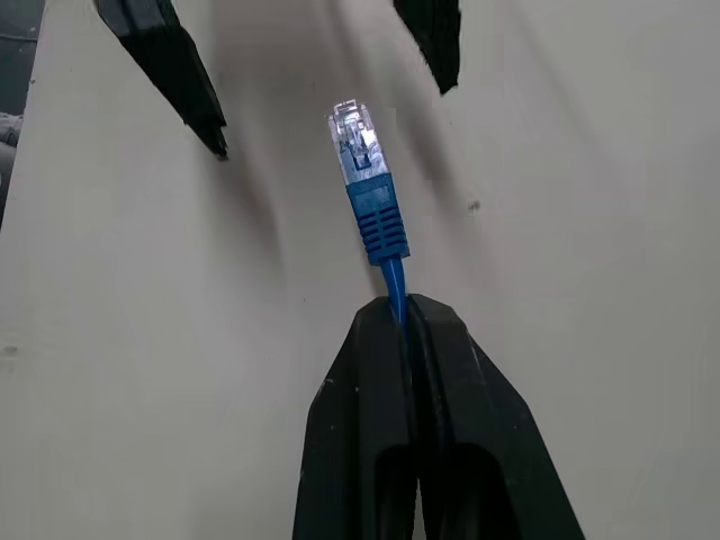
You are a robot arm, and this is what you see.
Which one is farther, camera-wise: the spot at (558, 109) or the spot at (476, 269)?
spot at (558, 109)
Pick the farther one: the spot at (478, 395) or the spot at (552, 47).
spot at (552, 47)
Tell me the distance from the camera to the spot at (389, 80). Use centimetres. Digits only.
18.0
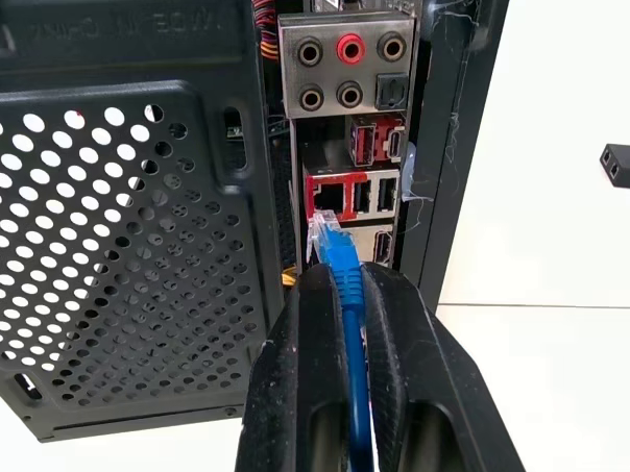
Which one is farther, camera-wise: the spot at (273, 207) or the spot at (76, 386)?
spot at (76, 386)
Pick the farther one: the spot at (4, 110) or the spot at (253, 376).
spot at (4, 110)
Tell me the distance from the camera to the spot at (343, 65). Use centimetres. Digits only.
11.9
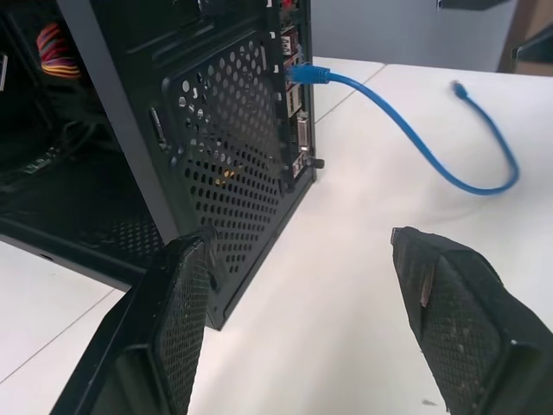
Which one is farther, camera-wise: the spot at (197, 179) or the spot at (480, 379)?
spot at (197, 179)
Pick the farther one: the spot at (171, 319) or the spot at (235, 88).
spot at (235, 88)
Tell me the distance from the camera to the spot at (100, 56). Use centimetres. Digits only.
11.9
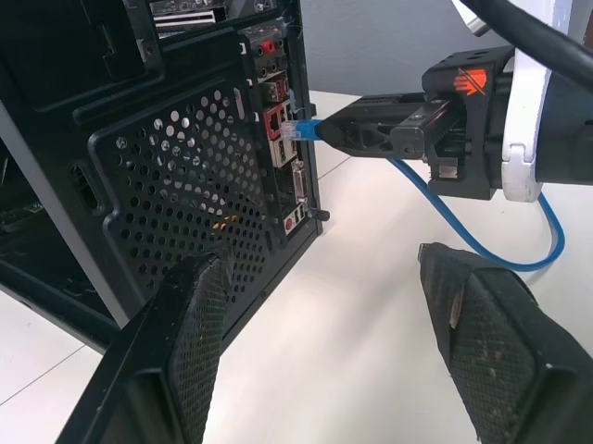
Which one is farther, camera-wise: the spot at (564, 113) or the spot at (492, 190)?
spot at (492, 190)
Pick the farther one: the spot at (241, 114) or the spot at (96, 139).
spot at (241, 114)
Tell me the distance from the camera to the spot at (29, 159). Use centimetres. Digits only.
12.9
